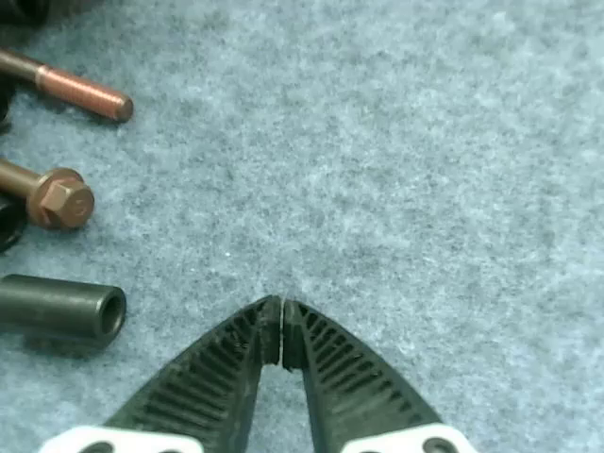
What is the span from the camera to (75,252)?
14.0cm

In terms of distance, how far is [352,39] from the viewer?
0.148 m

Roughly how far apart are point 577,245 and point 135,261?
0.142 metres

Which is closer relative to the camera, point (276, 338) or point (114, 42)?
point (276, 338)

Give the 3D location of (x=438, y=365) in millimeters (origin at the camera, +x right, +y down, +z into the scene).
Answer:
(39, 43, 132)

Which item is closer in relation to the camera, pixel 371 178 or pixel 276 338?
pixel 276 338

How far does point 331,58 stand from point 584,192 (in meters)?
0.094

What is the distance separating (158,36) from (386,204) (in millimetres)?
99

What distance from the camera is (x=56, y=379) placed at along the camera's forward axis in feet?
0.440

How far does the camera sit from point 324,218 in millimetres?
138

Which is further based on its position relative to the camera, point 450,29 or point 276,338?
point 450,29

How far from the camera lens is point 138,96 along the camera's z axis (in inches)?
5.80

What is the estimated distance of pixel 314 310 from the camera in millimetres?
115

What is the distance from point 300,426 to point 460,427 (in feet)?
0.158

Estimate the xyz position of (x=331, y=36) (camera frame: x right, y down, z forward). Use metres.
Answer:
(0.007, -0.066, 0.148)

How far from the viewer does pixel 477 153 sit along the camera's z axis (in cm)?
14.1

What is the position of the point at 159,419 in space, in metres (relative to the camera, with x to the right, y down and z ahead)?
(-0.028, 0.035, 0.078)

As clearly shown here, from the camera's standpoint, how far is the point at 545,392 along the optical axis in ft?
0.426

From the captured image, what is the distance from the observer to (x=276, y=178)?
0.141 meters

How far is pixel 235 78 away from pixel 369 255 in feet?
0.248

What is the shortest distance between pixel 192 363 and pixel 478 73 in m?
0.127
